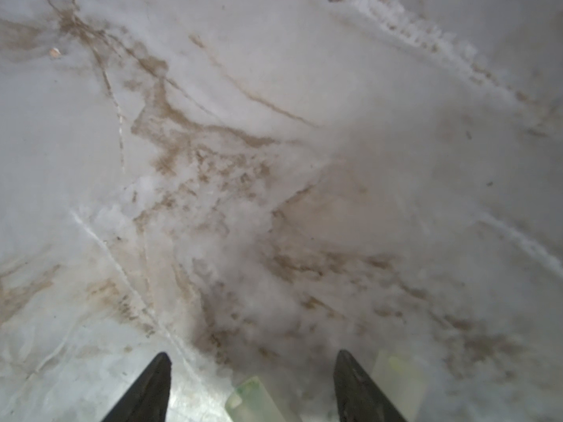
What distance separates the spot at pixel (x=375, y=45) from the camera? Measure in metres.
Roughly 0.10 metres.
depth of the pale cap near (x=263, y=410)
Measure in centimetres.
Roughly 10 centimetres from the viewpoint.
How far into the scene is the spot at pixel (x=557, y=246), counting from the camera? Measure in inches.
Depth: 4 inches.
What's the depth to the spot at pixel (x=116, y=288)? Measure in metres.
About 0.11 metres from the camera.
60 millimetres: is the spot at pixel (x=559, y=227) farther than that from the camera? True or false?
true
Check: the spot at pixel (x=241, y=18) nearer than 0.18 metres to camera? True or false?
true
